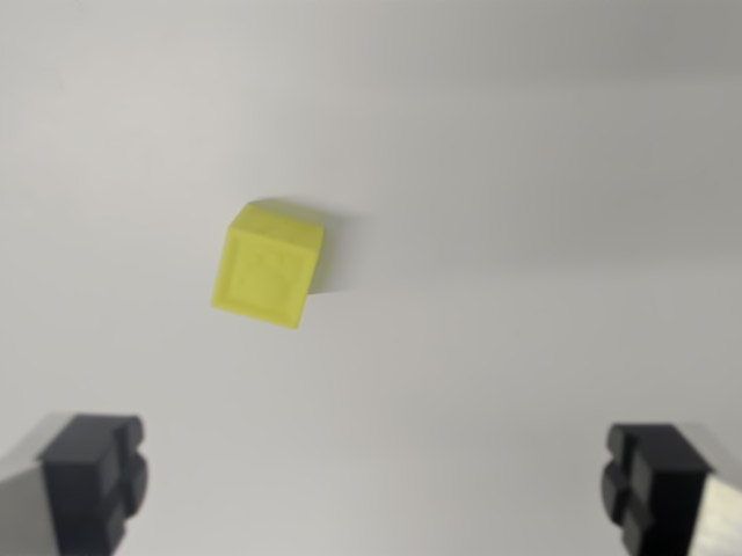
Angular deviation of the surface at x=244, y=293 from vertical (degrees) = 87
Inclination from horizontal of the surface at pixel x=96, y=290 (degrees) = 0
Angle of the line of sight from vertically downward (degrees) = 16
